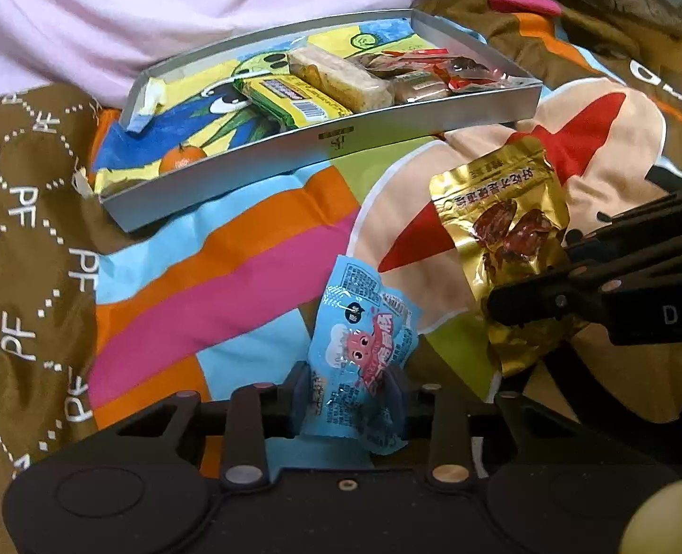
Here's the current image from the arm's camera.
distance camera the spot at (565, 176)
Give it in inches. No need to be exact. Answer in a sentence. The camera is 8 inches from the spot at (565, 176).
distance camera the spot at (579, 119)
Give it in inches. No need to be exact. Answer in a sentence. The camera is 9 inches from the spot at (579, 119).
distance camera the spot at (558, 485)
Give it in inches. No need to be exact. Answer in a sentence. The camera is 2 inches from the spot at (558, 485).
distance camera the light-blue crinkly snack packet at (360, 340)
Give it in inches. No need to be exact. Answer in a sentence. The camera is 6 inches from the light-blue crinkly snack packet at (360, 340).
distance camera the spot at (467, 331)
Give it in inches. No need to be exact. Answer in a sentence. The camera is 7 inches from the spot at (467, 331).
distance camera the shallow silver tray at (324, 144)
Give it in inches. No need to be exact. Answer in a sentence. The camera is 9 inches from the shallow silver tray at (324, 144).
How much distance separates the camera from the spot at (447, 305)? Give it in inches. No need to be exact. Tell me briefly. Roughly 8 inches from the viewpoint.
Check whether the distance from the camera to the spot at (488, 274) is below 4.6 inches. no
